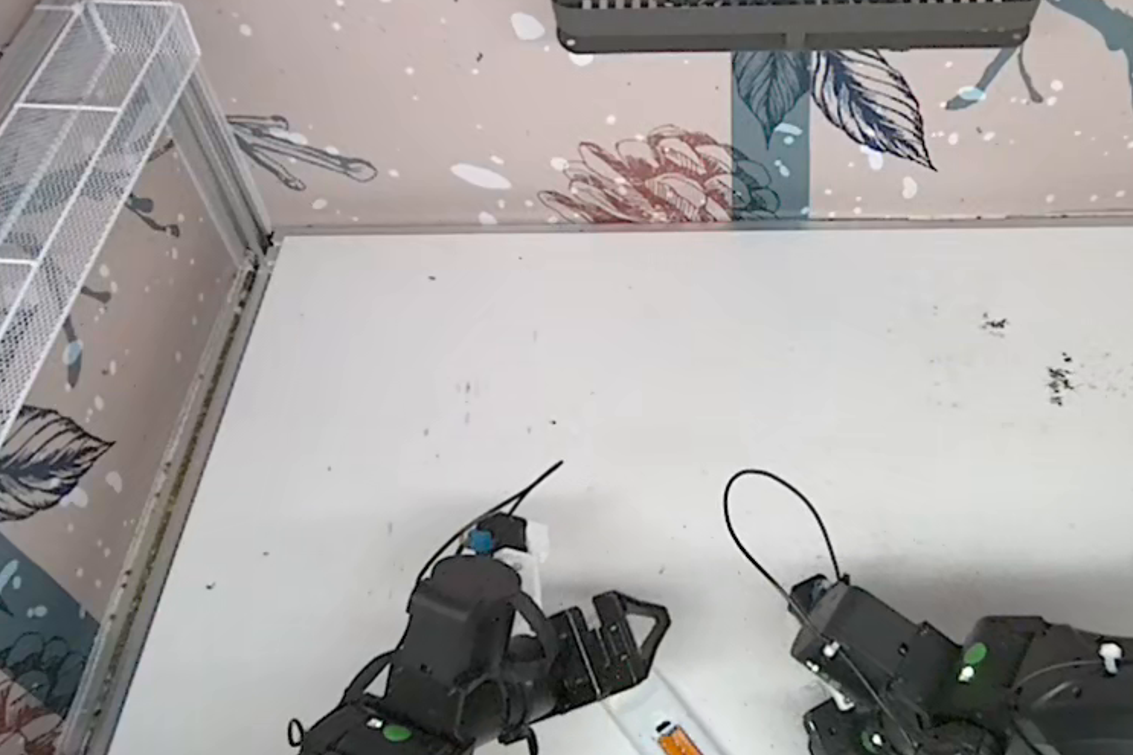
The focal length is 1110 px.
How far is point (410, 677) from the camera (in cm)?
67.4
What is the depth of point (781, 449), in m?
1.069
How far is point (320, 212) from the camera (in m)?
1.289
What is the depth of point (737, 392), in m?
1.107
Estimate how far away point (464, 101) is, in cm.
117.3
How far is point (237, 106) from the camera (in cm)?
118.1
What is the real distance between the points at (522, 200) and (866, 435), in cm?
49.5
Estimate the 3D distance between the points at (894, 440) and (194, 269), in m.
0.771
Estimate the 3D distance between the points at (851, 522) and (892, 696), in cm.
33.9
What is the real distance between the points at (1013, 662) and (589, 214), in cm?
81.1
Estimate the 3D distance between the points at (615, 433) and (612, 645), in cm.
32.4
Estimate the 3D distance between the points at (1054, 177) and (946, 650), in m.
0.701
